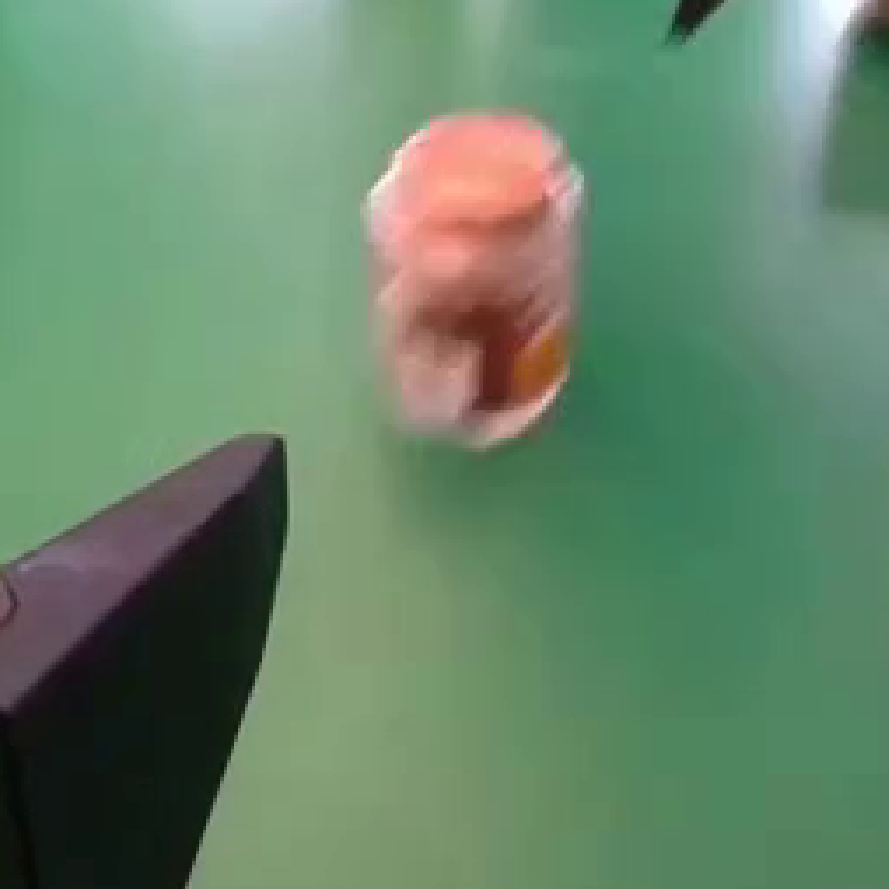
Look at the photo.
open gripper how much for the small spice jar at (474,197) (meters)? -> That'd be about 0.037 m.
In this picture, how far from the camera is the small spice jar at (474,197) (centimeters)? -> Roughly 20.0 cm.
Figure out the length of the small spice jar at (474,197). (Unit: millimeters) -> Roughly 65 mm.
